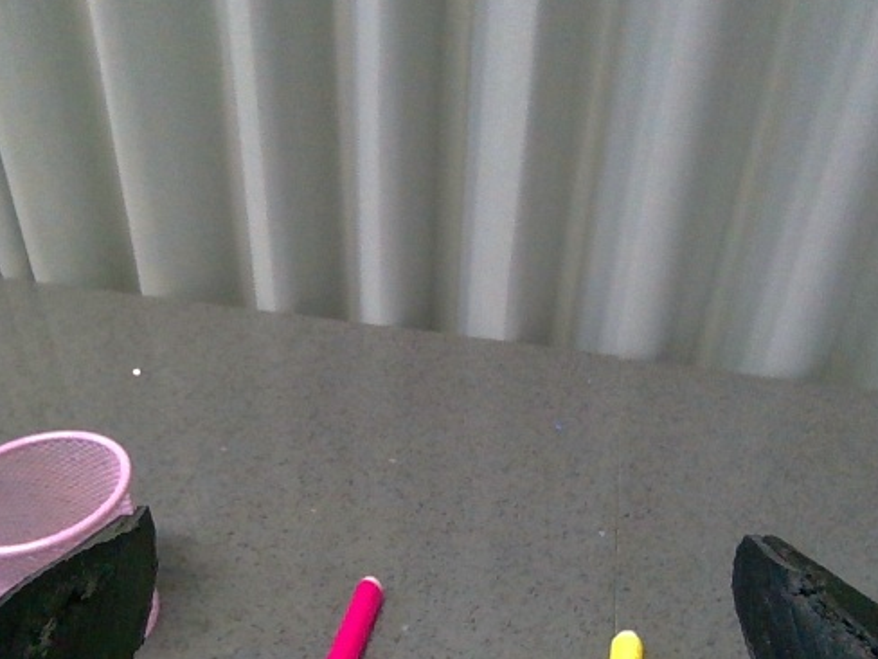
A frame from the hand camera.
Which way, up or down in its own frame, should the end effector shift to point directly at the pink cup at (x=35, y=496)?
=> The gripper should go down.
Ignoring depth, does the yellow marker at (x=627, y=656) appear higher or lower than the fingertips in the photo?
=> In the photo, the yellow marker at (x=627, y=656) appears lower than the fingertips.
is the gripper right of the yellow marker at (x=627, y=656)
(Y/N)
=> N.
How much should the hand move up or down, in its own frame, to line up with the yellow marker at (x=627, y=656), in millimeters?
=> Shift 229 mm down.
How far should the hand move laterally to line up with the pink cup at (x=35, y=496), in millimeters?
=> From here, 200 mm to the left.
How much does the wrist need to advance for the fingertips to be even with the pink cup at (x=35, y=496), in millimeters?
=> 227 mm from the fingertips.
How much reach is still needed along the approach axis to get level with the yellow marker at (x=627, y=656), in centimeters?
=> About 16.9 cm, forward only.
